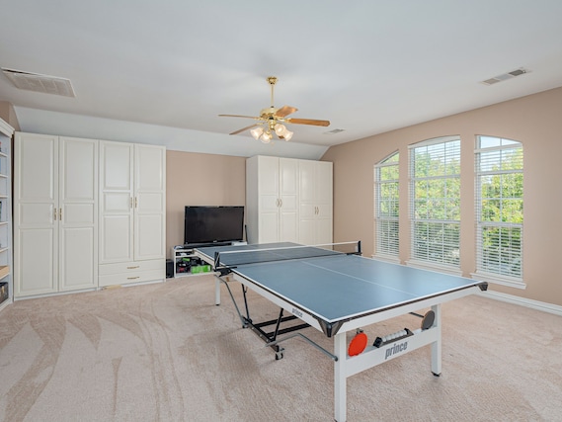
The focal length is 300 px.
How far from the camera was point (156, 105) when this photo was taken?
4.01m

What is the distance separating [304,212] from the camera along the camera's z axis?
6.57 m

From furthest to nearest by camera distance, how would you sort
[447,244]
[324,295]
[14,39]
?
[447,244]
[14,39]
[324,295]

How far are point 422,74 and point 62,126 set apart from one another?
5.01 metres

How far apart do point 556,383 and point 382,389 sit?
4.21ft

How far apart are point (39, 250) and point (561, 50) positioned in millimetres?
6338

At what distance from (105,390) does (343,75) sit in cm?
345

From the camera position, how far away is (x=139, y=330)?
3077 mm

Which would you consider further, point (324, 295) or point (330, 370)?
point (330, 370)

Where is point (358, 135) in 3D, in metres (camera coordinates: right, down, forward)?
(1.50, -1.47, 5.97)

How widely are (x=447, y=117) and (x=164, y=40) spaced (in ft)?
13.8

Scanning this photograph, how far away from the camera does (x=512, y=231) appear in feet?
13.7

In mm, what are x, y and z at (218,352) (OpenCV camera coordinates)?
(-552, 1245, 2639)

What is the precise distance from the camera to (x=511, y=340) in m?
2.97

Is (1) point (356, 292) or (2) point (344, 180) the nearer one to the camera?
(1) point (356, 292)

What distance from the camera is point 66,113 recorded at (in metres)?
4.27

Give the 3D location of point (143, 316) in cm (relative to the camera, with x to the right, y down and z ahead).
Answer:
(-161, 124, 346)

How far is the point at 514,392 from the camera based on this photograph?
84.8 inches

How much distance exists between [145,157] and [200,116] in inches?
48.7

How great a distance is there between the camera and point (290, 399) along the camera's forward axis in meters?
2.03

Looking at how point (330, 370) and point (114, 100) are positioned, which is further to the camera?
point (114, 100)

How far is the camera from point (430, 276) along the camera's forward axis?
95.7 inches

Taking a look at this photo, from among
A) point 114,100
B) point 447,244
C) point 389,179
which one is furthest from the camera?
point 389,179
